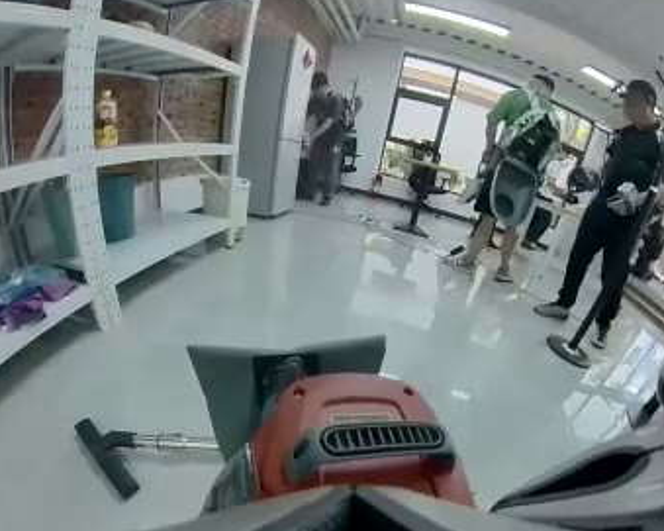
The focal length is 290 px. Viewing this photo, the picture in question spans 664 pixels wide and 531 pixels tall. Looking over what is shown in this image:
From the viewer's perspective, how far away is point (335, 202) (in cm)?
390.8

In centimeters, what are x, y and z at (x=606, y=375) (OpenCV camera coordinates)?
(145.9, 48.3, 113.4)

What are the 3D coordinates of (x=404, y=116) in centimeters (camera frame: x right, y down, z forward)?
(109.7, -241.6, 470.6)

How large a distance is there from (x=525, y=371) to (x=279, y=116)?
230.1cm

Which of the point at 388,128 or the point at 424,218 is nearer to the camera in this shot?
the point at 424,218

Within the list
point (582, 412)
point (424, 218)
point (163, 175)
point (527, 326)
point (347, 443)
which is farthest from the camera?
point (424, 218)

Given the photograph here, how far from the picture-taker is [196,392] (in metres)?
0.72

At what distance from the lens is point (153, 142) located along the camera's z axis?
1.70m

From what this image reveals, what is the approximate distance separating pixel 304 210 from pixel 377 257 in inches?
52.62

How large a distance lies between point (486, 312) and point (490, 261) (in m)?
1.37

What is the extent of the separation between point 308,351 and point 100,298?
93.3cm

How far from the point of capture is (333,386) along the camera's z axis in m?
0.26

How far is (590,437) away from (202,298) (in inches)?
63.30

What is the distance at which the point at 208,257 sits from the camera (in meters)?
1.62

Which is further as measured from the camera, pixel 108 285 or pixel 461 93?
pixel 461 93

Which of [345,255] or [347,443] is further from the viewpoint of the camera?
[345,255]

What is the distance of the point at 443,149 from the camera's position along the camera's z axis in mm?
4659

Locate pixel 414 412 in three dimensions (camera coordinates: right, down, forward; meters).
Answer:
(0.077, 0.135, 0.246)

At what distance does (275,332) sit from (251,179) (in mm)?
1734

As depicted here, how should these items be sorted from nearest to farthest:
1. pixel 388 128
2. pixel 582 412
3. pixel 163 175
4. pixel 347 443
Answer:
pixel 347 443 < pixel 582 412 < pixel 163 175 < pixel 388 128

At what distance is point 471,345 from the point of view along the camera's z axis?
1176 mm

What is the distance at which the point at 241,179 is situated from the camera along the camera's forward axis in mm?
1829

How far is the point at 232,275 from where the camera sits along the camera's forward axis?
4.749 ft
